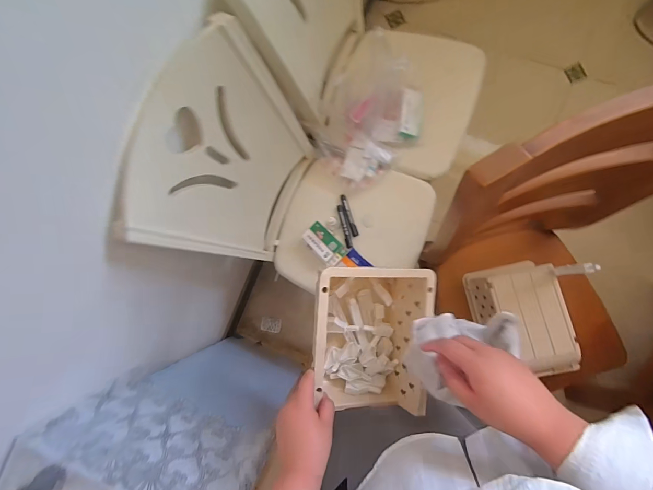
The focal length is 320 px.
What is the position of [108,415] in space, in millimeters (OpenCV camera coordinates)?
(-416, 325, 614)

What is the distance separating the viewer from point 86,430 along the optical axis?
55.8 cm

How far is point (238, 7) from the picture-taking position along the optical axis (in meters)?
0.546

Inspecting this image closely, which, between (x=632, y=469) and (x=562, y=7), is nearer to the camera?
(x=632, y=469)

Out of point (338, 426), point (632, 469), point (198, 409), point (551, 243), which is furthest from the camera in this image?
point (551, 243)

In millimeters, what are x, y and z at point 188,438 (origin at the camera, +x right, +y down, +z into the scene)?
(-275, 385, 638)

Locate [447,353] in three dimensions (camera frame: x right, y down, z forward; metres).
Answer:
(0.150, 0.135, 0.397)

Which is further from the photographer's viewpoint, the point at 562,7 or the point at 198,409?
the point at 562,7

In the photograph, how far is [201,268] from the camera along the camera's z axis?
35.90 inches

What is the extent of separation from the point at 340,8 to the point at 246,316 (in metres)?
1.140

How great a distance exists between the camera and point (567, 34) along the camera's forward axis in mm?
1305

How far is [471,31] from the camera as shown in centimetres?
143.9

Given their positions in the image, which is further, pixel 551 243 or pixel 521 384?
pixel 551 243

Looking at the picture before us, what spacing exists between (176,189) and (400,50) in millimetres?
710

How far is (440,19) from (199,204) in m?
1.434

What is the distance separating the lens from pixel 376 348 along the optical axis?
0.622m

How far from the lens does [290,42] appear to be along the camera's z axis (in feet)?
2.331

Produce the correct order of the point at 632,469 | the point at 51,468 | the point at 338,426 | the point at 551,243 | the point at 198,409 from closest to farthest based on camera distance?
the point at 632,469, the point at 51,468, the point at 338,426, the point at 198,409, the point at 551,243

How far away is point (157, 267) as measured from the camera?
0.707 metres

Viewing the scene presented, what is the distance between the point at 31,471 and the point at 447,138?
1.124m

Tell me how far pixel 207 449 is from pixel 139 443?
123mm

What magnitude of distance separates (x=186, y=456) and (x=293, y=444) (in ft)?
0.959

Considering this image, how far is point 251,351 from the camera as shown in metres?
1.388
